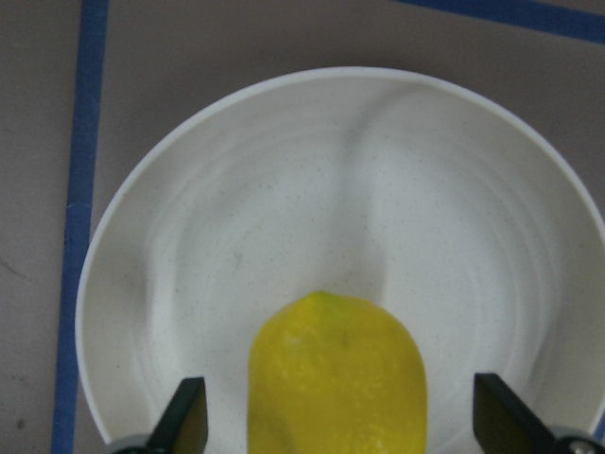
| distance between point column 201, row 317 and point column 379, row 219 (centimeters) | 8.2 |
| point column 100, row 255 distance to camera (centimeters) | 15.4 |
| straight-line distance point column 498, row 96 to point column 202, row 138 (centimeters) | 11.1 |
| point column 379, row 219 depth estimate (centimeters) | 17.3 |
